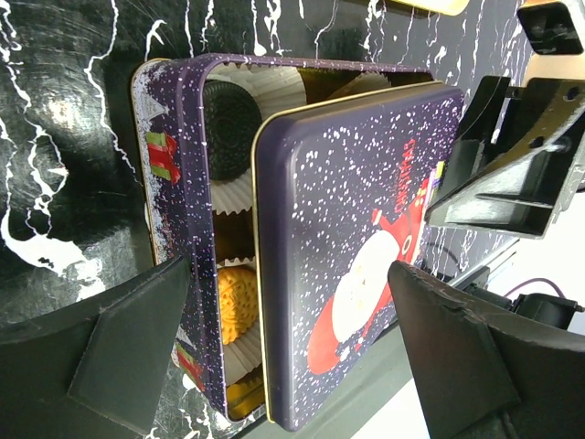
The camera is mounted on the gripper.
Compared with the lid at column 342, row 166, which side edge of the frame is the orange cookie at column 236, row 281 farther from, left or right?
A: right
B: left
A
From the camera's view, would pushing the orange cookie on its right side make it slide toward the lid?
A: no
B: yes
A
